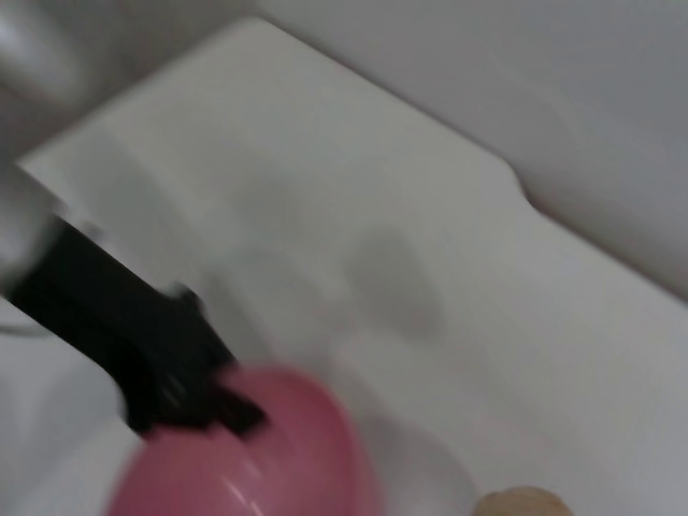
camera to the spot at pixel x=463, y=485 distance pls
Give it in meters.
Depth: 0.391m.

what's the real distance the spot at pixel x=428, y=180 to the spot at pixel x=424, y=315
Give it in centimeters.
My estimate is 13.3cm.

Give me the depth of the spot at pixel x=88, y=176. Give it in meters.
It's roughly 0.652m from the lens.

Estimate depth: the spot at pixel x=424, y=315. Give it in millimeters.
Approximately 469mm.

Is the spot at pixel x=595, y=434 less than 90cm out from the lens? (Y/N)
Y

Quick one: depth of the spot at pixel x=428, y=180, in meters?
The spot at pixel x=428, y=180 sits about 0.547m away.

